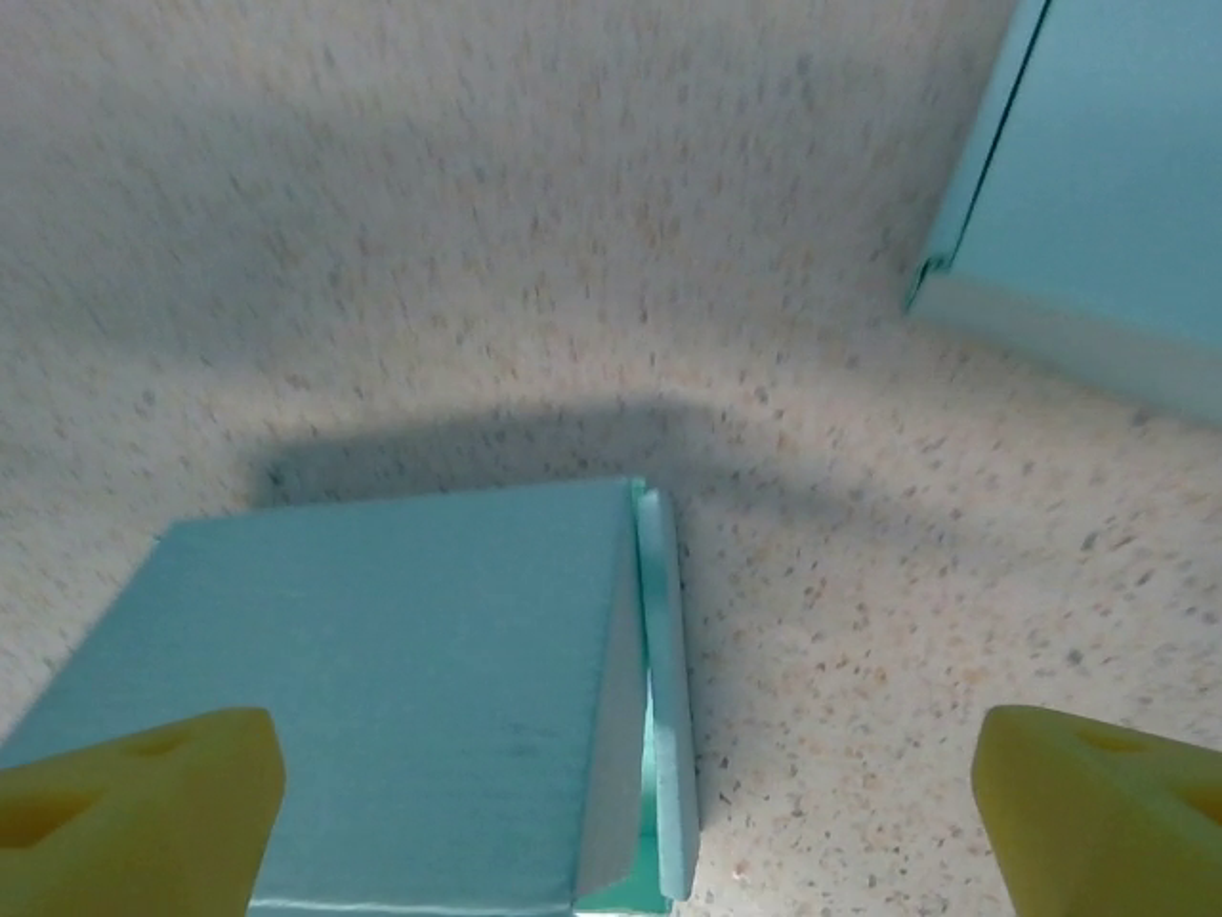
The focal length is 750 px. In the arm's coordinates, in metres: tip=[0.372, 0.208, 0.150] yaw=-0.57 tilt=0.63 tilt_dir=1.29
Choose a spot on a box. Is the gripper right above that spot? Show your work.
Box: pixel (400, 707)
Spot straight below the gripper: (715, 643)
Gap right in the picture ≈ -0.057 m
Gap up in the picture ≈ -0.006 m
Picture right, in the arm's axes = (cos(yaw), sin(yaw)) = (cos(-0.57), sin(-0.57)) = (0.842, -0.540)
Picture up, in the arm's axes = (-sin(yaw), cos(yaw)) = (0.540, 0.842)
Move = gap right * picture right + gap up * picture up = -0.057 * (0.842, -0.540) + (-0.006) * (0.540, 0.842) = (-0.051, 0.026) m
New position = tip + move = (0.372, 0.208) + (-0.051, 0.026) = (0.321, 0.234) m
Distance to move = sqrt((-0.051)^2 + 0.026^2) = 0.057 m
Lined up (within 0.02 m)? 0.057 >= 0.02, so no
